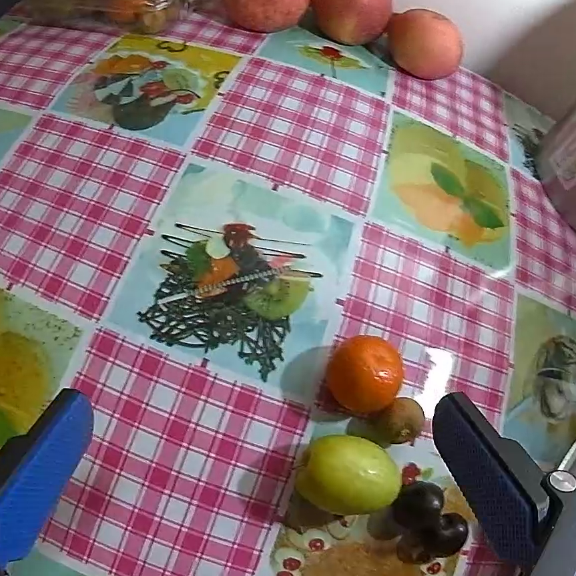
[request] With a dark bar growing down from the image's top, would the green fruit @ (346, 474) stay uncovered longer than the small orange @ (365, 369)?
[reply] yes
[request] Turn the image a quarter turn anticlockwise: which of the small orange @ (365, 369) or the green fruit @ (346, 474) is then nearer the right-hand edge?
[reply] the green fruit
